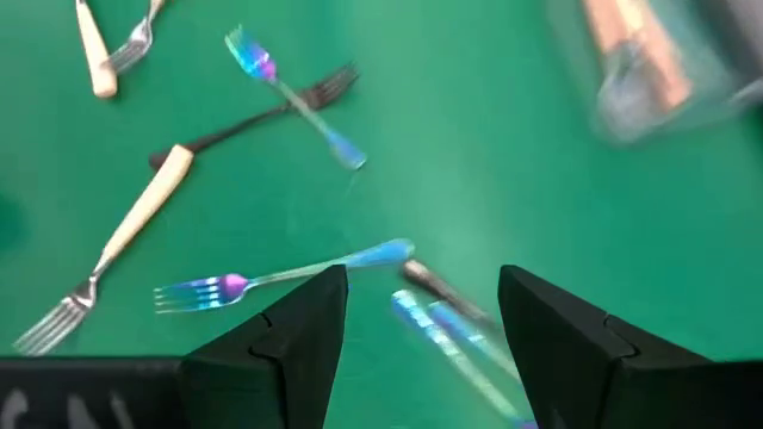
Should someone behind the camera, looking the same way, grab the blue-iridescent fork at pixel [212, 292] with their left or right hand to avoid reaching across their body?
left
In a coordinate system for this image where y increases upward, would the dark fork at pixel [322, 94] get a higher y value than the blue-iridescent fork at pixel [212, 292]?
yes
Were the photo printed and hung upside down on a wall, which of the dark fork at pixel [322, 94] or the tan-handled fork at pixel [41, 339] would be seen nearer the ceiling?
the tan-handled fork
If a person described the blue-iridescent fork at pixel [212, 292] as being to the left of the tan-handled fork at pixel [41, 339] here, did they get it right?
no
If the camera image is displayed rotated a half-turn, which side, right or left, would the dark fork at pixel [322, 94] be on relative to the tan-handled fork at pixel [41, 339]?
left
